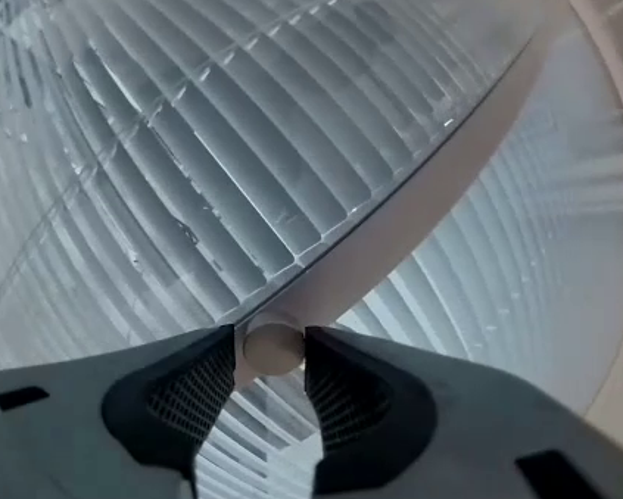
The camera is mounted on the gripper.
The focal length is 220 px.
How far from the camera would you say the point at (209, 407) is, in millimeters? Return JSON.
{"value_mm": 87}

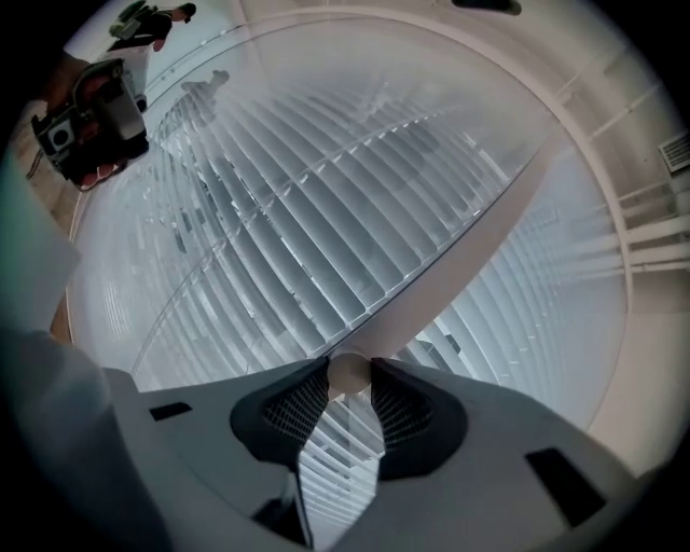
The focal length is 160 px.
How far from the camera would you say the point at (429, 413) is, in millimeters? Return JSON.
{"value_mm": 49}

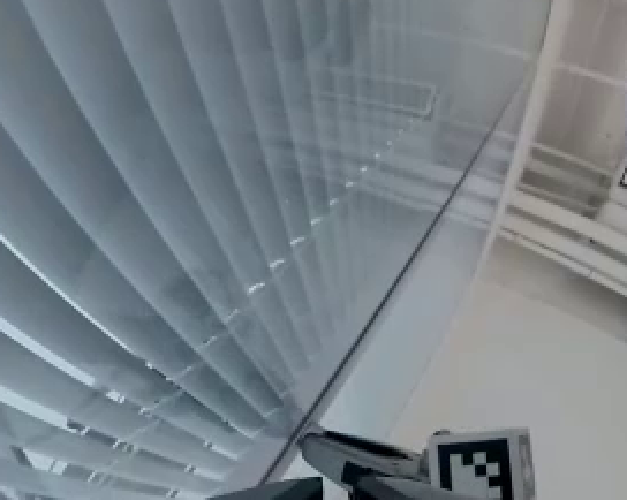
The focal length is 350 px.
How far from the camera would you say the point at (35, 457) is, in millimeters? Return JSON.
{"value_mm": 112}

